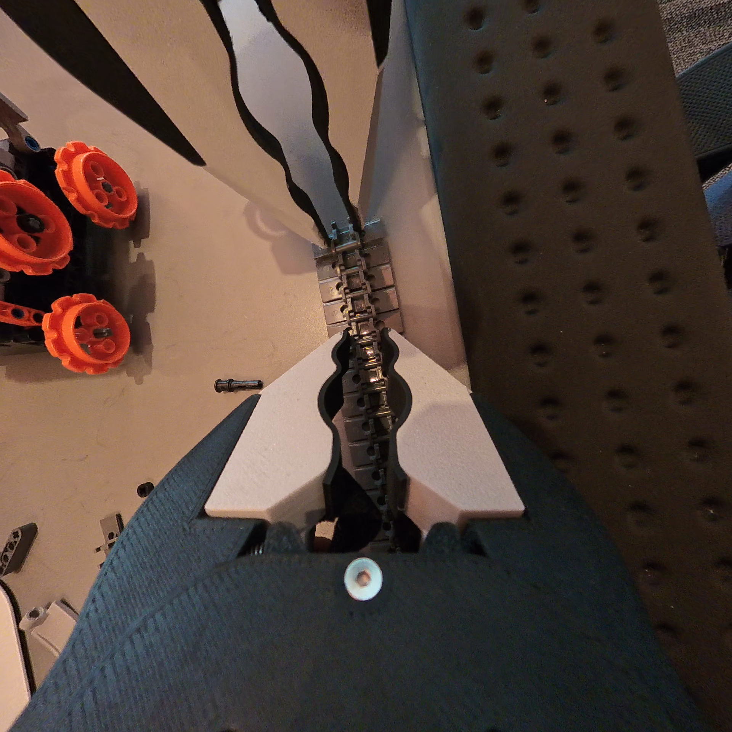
Looking at the small black pin at 238,384 and the dark studded mat at 594,317, what sits nearer the lens is the dark studded mat.
Straight-line distance, the beige table at 178,415 to the small black pin at 238,384: 4.4cm.
The depth of the beige table at 178,415 is 17.4cm.
The picture puts the spot at 712,116 at a depth of 26.2cm.
Measured in 3D, the distance from the spot at 712,116 to the dark studded mat at 594,317 is 31.4cm.
The range from the camera to the spot at 81,358 is 14.9cm.
The straight-line distance between the spot at 54,558 and the spot at 6,63 is 32.6cm.
